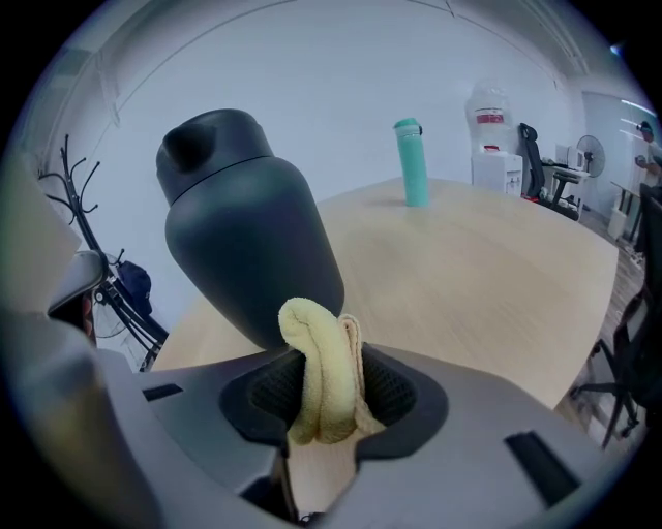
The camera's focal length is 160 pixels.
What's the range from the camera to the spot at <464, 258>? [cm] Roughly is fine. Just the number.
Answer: 19
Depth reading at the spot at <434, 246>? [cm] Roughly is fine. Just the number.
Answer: 24
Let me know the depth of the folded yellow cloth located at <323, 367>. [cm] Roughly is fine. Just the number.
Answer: 8
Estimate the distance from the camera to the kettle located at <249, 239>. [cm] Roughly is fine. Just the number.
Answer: 8
